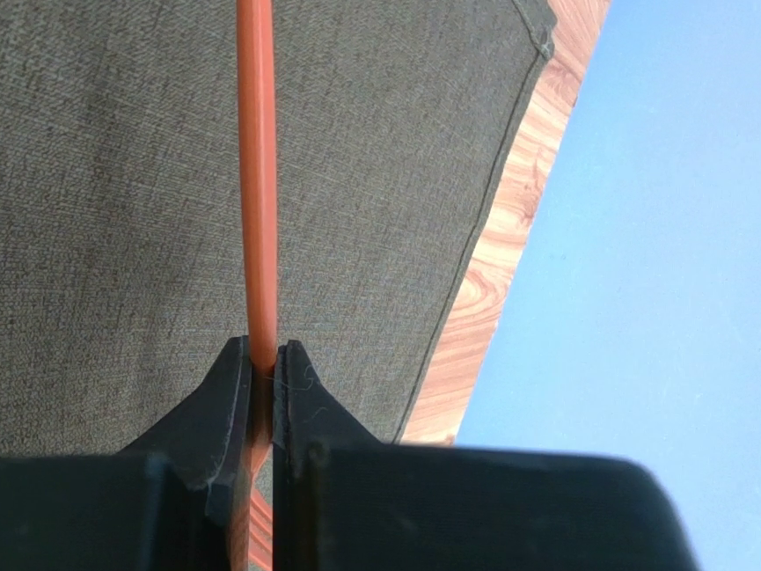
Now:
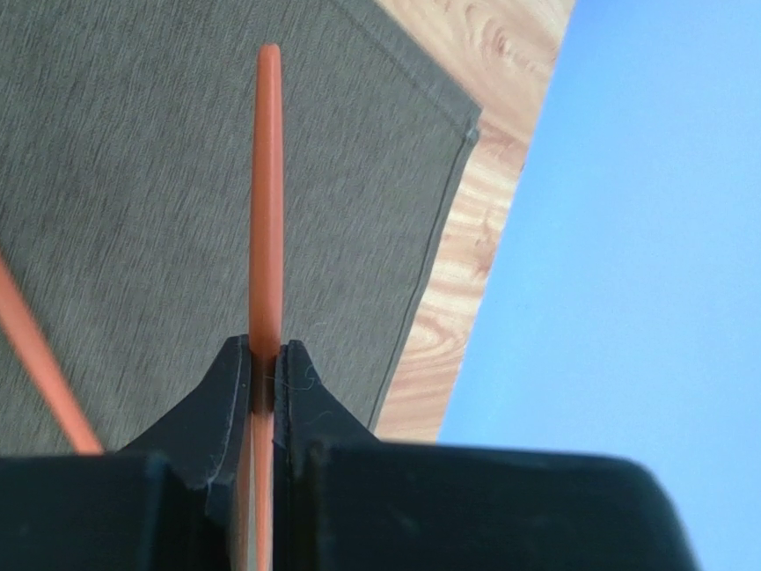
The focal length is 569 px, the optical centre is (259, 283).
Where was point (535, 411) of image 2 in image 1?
[572, 369]
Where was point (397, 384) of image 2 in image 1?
[439, 344]
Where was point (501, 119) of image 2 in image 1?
[563, 44]
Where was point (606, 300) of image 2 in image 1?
[655, 250]
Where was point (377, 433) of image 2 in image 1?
[417, 398]
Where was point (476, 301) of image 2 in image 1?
[518, 252]
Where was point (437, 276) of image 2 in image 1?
[489, 224]
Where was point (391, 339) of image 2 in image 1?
[438, 295]
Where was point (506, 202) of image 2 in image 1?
[555, 142]
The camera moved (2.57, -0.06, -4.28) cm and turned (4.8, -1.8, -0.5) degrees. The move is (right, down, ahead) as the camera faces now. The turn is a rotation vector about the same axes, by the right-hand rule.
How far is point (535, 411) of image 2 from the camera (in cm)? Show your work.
In image 1: (572, 369)
Lens distortion: small
Without the rotation = (572, 369) rotated by (-4.8, 1.8, 0.5) degrees = (600, 423)
Disparity in x = 600 - 535 = 65 px
Pixels from centre = 600 - 259 = 341 px
Depth = (focal length * move right - pixels from centre * move ahead) / disparity = (569 * 2.57 - 341 * (-4.28)) / 65 = (1462.33 - (-1459.48)) / 65 = 2921.81 / 65 = 45.0 cm
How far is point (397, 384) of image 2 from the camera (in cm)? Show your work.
In image 1: (439, 344)
Lens distortion: small
Without the rotation = (439, 344) rotated by (-4.8, 1.8, 0.5) degrees = (461, 395)
Disparity in x = 461 - 397 = 64 px
Pixels from centre = 461 - 259 = 202 px
Depth = (focal length * move right - pixels from centre * move ahead) / disparity = (569 * 2.57 - 202 * (-4.28)) / 64 = (1462.33 - (-864.56)) / 64 = 2326.89 / 64 = 36.4 cm
